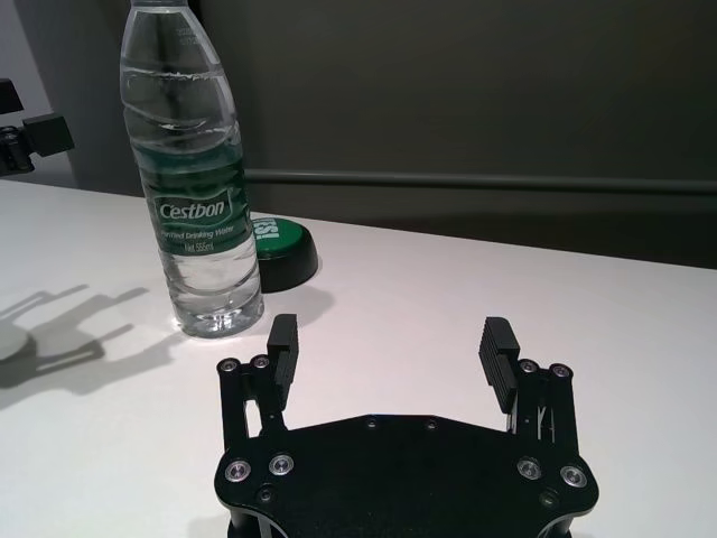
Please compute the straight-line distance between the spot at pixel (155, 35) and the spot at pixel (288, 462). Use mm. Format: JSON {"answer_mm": 221}
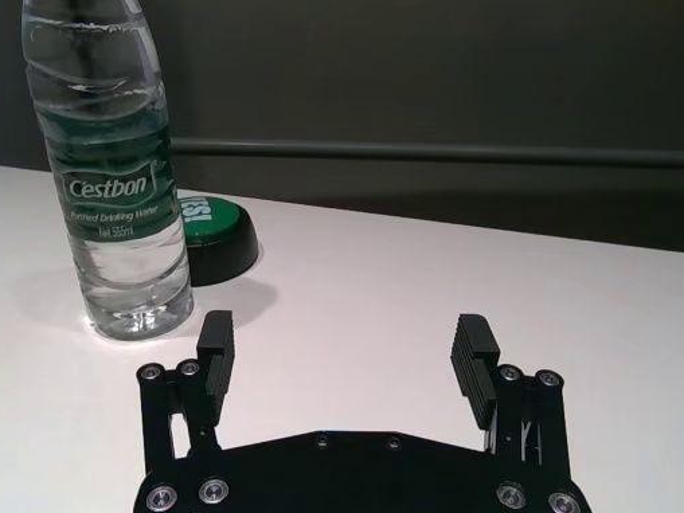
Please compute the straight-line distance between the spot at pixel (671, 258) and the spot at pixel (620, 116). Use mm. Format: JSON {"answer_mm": 530}
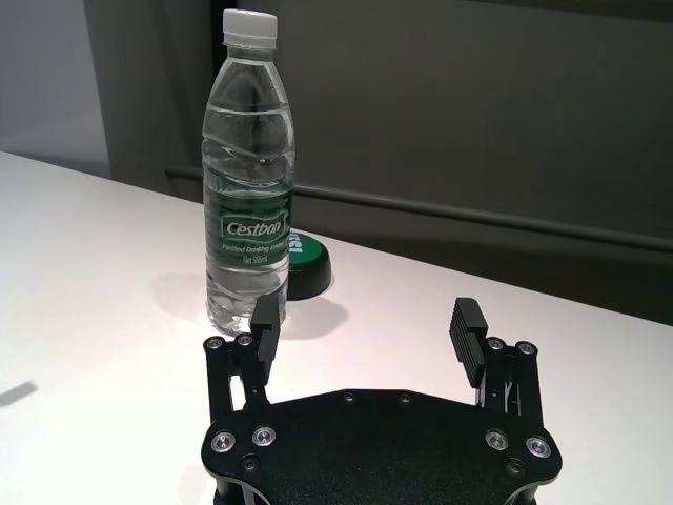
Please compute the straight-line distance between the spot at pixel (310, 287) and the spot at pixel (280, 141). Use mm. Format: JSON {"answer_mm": 156}
